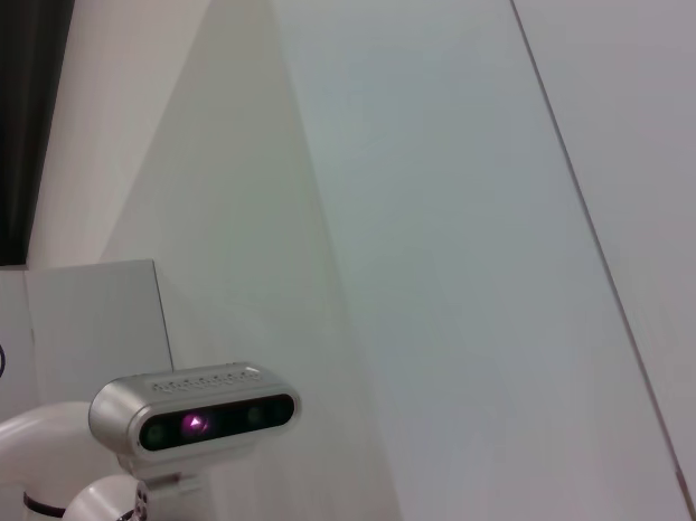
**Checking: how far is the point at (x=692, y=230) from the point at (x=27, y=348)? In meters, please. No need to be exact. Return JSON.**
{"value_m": 1.49}

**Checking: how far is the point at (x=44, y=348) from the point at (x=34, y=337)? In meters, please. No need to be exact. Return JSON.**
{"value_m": 0.04}

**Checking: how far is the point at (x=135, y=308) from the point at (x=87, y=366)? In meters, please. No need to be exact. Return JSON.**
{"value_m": 0.17}

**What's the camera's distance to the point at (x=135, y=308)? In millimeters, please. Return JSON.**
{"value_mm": 1659}

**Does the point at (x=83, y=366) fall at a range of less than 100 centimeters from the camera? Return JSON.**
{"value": false}

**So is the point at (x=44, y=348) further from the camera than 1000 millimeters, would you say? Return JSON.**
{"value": true}

